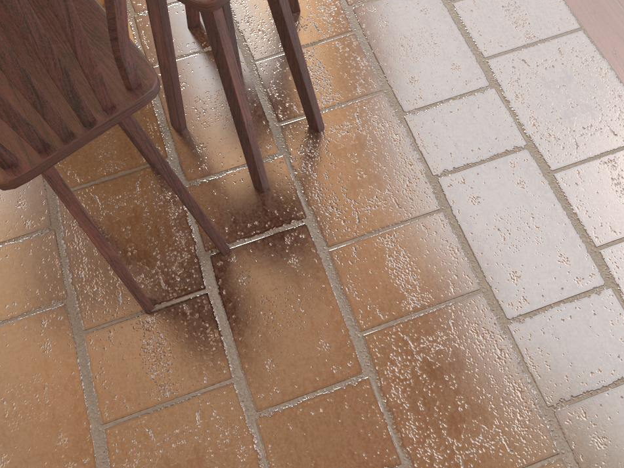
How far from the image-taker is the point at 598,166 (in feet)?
6.56

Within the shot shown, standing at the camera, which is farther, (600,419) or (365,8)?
(365,8)

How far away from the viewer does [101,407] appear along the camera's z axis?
5.72 feet

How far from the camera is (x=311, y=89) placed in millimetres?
1896

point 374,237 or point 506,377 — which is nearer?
point 506,377

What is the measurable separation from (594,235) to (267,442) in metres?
1.23

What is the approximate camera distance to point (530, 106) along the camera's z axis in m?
2.10

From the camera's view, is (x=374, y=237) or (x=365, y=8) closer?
(x=374, y=237)

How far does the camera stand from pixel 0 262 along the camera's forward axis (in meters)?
1.94

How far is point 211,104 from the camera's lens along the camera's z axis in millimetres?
2156

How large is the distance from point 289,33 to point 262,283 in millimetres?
767

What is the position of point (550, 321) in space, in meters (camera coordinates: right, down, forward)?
(0.74, 0.27, 1.80)

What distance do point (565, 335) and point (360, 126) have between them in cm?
97

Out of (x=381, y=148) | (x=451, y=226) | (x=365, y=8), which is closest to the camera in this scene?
(x=451, y=226)

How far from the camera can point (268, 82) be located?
7.18 ft

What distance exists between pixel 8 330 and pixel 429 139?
5.03 feet

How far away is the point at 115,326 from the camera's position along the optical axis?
6.04 feet

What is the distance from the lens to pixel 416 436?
1.68 m

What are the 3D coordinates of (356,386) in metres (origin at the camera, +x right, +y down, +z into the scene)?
(0.13, 0.46, 1.74)

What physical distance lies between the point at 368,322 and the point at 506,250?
51 cm

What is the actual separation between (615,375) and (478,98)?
3.43 feet

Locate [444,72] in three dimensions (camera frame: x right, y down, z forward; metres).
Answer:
(0.49, -0.60, 2.18)

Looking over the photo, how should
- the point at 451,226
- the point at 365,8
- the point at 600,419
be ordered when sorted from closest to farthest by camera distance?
the point at 600,419 → the point at 451,226 → the point at 365,8
